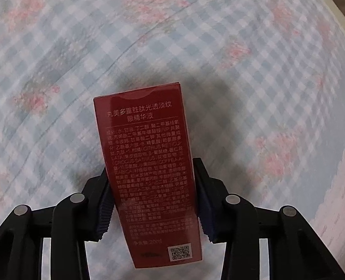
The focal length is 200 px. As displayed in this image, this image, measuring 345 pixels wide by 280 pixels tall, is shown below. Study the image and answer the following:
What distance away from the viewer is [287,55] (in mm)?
153

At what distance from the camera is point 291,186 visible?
0.154 metres

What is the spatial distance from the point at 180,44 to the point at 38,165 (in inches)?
5.16

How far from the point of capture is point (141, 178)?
0.088m

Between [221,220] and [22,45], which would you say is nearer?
[221,220]

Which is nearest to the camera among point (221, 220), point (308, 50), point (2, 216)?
point (221, 220)

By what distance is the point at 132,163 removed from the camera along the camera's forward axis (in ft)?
0.284

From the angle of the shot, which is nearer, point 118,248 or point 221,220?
point 221,220

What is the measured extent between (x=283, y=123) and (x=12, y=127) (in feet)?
0.694

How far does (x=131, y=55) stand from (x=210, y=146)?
0.082 m

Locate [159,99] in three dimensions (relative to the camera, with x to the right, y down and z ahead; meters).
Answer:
(-0.005, -0.018, 0.084)

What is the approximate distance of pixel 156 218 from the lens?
0.092 m

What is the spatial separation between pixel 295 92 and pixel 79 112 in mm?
182

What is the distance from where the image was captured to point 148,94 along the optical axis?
0.275 ft

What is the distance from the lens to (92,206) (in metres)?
0.072

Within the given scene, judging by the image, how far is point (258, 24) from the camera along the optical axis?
145 millimetres

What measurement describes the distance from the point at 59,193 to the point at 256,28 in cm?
20.6

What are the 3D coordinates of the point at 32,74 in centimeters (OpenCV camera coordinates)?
(-9.6, -4.2, 10.5)

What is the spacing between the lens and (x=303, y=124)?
0.157 m

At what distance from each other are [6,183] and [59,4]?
142mm

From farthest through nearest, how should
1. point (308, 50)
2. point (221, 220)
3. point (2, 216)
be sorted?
point (308, 50)
point (2, 216)
point (221, 220)

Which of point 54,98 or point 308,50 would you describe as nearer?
point 54,98

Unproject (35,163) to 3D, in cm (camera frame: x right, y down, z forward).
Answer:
(-9.1, 1.9, 10.8)
